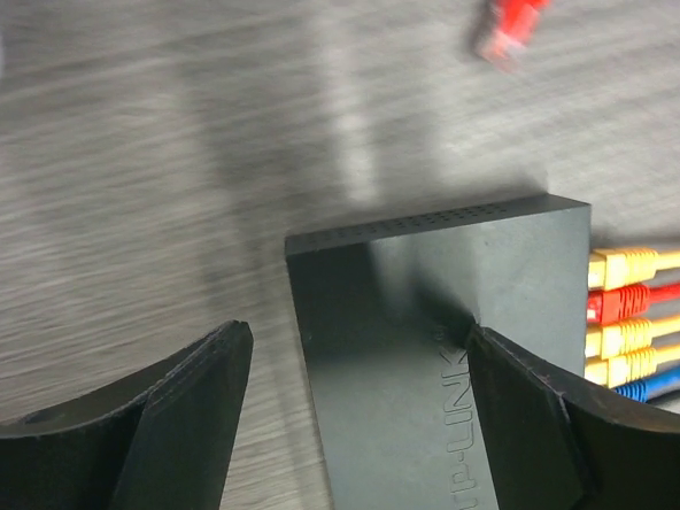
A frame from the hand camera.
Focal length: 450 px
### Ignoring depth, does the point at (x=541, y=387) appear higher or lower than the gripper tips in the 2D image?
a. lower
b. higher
a.

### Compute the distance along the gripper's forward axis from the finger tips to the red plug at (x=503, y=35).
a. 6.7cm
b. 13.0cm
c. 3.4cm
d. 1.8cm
a.

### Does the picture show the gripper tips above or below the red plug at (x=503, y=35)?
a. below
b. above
a.

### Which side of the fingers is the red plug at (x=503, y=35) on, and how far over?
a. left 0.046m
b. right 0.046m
b.

